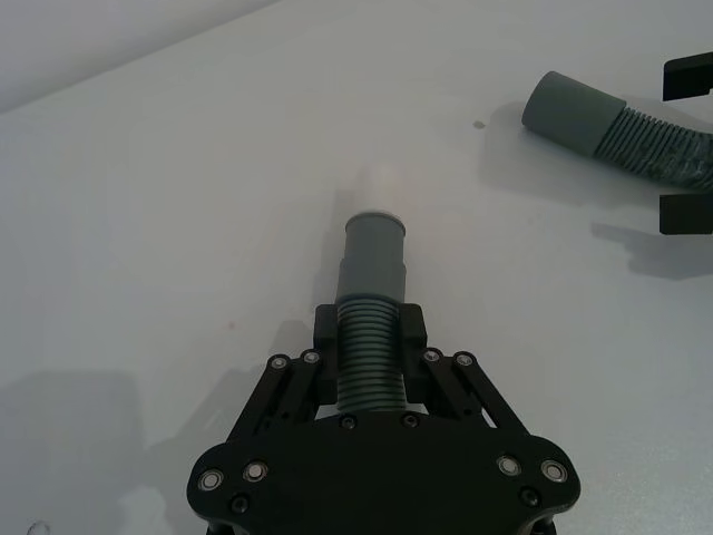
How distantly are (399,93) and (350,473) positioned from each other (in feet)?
0.757

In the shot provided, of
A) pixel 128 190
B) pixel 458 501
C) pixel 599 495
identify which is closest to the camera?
pixel 458 501

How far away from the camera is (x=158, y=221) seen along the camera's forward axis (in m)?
0.218

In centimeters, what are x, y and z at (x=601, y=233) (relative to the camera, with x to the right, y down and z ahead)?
(12.0, -1.8, 21.2)

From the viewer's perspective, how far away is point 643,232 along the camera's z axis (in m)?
0.214

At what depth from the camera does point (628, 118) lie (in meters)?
0.211

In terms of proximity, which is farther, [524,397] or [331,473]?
[524,397]

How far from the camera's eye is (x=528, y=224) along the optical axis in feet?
0.696

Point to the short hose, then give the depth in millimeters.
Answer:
(371, 334), 154 millimeters

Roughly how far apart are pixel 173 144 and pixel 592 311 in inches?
9.13

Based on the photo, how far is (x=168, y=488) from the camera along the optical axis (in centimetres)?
15.8

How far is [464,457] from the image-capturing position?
0.095 m

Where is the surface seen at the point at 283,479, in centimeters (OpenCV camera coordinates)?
(-1.5, 4.4, 9.1)

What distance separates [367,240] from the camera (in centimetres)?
17.2

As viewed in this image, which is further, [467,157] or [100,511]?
[467,157]

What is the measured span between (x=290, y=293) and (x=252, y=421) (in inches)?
3.38

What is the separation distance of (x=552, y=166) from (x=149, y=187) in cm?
21.4

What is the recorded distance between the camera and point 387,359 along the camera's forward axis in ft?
0.492
